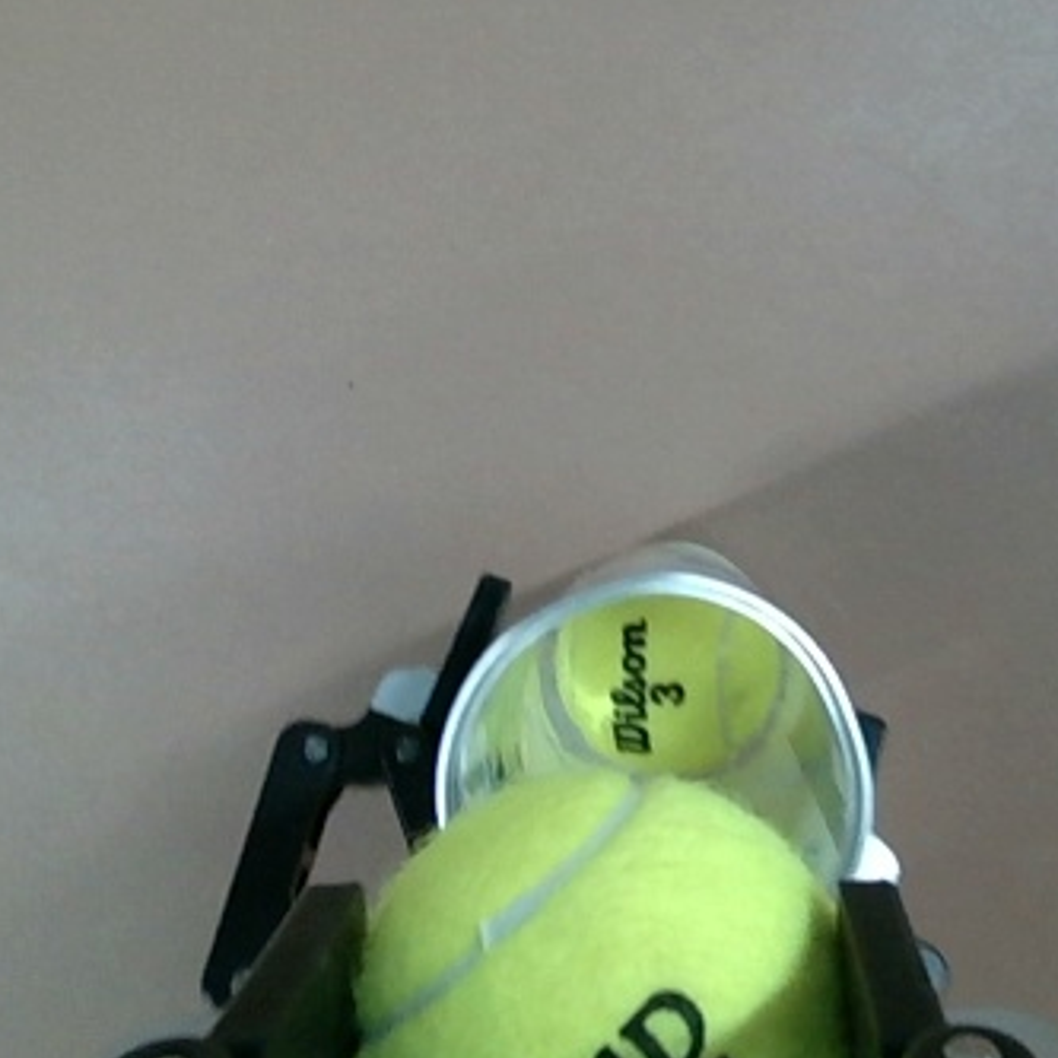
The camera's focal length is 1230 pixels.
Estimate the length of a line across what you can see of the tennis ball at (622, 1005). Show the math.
True span ≈ 5.3 cm
Edge pixels: (357, 1005), (837, 1005)
Span in pixels = 837 − 357 = 480 px
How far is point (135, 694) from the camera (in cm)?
43.2
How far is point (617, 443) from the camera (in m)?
0.414
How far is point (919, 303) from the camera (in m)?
0.405
